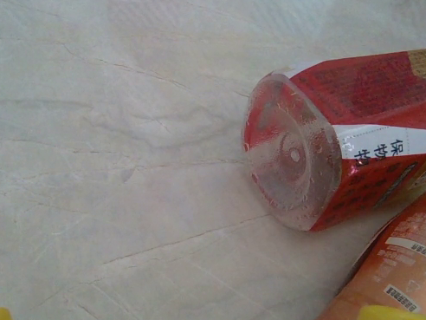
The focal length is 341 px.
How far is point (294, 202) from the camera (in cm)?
15.4
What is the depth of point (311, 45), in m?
0.279
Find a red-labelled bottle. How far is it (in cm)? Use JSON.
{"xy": [359, 144], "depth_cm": 12.3}
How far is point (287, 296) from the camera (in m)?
0.152
